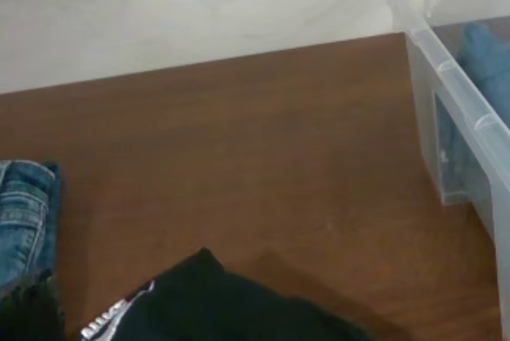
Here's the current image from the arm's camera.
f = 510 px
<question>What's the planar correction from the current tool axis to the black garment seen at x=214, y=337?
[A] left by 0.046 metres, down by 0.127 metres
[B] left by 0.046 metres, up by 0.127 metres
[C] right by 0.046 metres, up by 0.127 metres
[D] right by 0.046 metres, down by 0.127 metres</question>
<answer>A</answer>
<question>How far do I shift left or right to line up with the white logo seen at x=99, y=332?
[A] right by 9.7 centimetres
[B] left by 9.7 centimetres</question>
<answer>B</answer>
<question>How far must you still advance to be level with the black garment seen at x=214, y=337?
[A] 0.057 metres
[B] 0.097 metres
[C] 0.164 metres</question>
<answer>B</answer>
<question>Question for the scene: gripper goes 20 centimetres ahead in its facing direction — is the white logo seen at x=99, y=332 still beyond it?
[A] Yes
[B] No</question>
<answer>B</answer>
